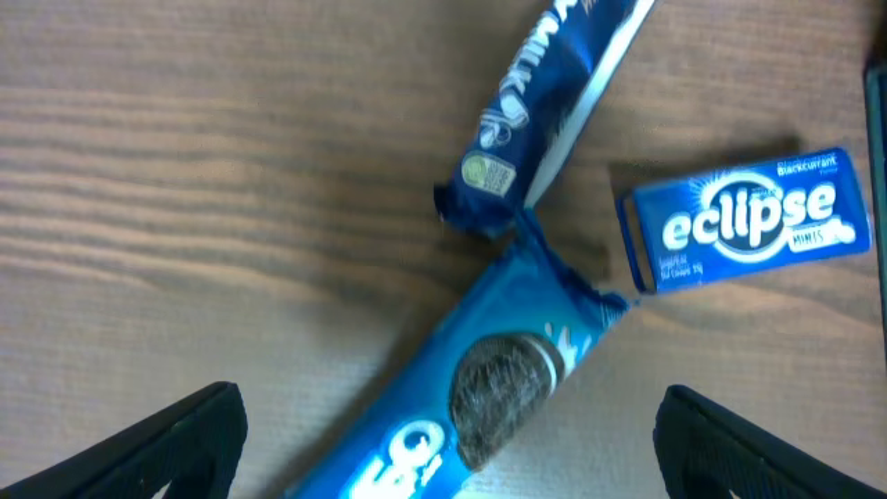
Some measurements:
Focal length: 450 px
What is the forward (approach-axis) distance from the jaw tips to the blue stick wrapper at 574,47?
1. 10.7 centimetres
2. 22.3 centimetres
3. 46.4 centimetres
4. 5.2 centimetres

1.

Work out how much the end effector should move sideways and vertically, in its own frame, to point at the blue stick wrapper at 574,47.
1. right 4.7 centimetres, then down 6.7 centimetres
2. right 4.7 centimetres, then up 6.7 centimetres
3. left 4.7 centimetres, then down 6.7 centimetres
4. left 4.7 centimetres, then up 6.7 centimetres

2.

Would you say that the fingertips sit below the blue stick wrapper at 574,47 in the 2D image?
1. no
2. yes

2.

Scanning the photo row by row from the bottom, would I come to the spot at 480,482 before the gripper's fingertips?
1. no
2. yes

2.

